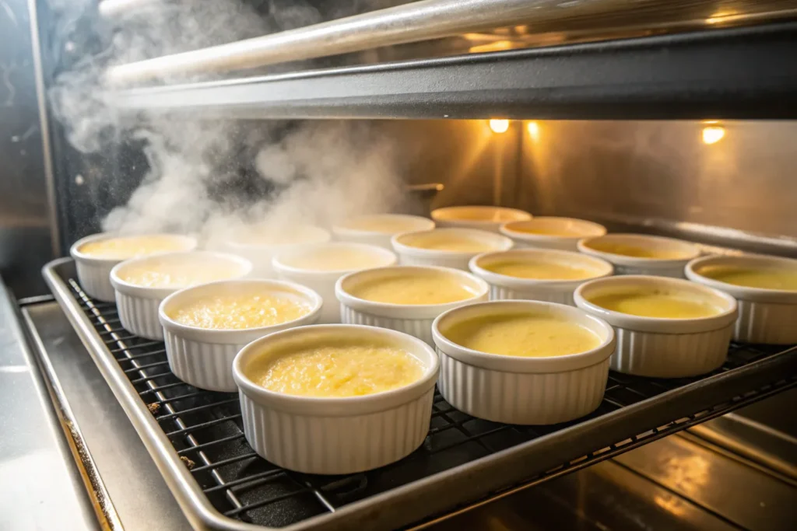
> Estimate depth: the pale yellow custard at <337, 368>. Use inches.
The camera is 17.4 inches from the pale yellow custard at <337, 368>.
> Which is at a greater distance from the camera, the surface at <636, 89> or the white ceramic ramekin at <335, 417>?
Looks like the white ceramic ramekin at <335, 417>.
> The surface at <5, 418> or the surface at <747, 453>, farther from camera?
The surface at <747, 453> is further.
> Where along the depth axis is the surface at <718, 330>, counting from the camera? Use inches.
19.0 inches.
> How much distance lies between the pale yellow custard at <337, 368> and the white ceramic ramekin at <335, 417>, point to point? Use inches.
Around 2.4 inches.
